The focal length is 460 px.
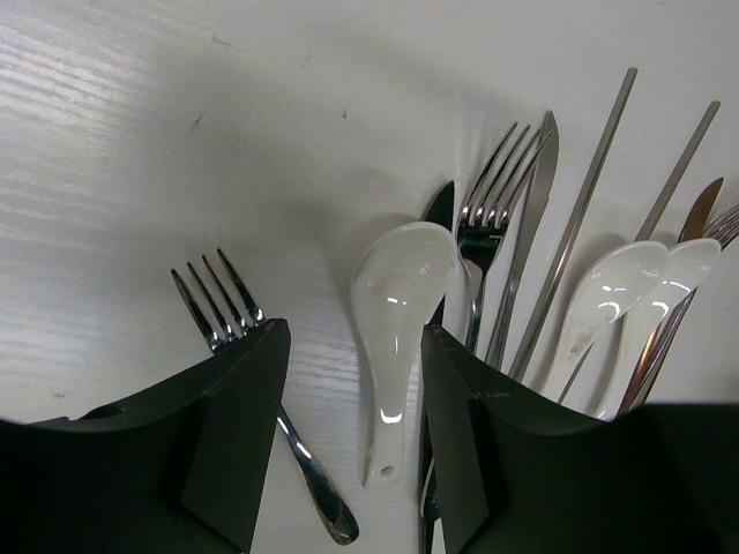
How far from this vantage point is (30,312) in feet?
0.462

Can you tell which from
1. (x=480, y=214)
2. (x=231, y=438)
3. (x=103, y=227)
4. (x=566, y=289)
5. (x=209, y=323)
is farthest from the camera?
(x=566, y=289)

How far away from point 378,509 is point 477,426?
17.5 cm

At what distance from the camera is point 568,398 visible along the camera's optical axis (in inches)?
9.96

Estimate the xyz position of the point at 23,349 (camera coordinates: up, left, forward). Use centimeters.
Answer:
(-2.2, 11.0, 14.3)

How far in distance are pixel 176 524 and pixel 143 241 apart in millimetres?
102

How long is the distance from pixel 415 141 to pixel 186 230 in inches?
3.54

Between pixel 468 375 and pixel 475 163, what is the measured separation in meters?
0.116

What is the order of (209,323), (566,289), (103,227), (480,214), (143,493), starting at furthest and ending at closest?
(566,289)
(480,214)
(209,323)
(103,227)
(143,493)

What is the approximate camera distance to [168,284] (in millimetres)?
154

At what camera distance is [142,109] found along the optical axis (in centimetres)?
13.7

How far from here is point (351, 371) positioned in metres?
0.193

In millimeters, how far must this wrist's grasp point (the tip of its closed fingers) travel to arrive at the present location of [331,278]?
34

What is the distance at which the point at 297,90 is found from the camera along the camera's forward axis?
15.2cm

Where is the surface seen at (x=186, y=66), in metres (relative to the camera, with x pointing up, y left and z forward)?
(0.066, 0.056, 0.138)

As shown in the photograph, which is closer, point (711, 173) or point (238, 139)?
point (238, 139)

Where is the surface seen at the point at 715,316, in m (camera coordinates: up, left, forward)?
(-0.023, -0.223, 0.290)

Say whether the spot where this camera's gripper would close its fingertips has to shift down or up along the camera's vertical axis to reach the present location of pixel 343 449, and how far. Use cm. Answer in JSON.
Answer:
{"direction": "down", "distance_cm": 5.9}

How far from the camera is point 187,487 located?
0.236 feet

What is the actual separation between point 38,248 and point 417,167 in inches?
5.16

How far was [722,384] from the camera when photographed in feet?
1.041

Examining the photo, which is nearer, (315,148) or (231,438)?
(231,438)

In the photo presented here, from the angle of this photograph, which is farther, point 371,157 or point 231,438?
point 371,157

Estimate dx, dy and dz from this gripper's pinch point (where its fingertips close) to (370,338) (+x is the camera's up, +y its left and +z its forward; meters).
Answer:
(-0.007, -0.006, 0.037)

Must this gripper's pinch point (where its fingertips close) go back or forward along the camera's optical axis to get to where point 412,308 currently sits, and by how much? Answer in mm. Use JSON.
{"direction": "forward", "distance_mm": 35}

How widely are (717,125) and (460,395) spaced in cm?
24.8

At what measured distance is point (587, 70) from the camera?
19.5cm
